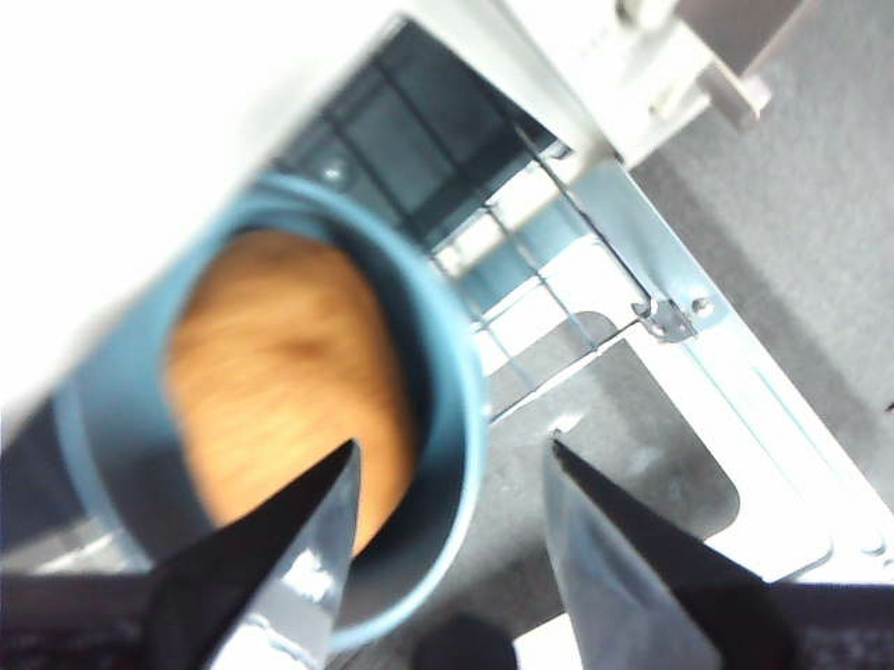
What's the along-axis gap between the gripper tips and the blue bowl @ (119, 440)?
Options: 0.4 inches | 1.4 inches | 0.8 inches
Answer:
1.4 inches
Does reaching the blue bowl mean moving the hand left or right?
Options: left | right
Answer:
left
